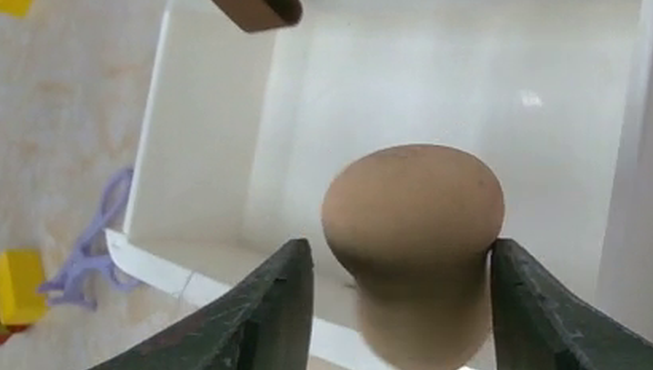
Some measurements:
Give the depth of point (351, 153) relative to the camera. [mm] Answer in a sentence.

Point (351, 153) has a depth from the camera of 339 millimetres.

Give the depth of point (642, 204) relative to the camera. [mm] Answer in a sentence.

Point (642, 204) has a depth from the camera of 188 millimetres.

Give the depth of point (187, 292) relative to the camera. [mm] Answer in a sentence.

Point (187, 292) has a depth from the camera of 306 millimetres.

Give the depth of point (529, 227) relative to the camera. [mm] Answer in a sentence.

Point (529, 227) has a depth from the camera of 270 millimetres.

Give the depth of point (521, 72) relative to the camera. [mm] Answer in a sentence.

Point (521, 72) has a depth from the camera of 277 millimetres.

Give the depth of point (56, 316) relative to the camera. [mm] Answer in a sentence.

Point (56, 316) has a depth from the camera of 537 millimetres.

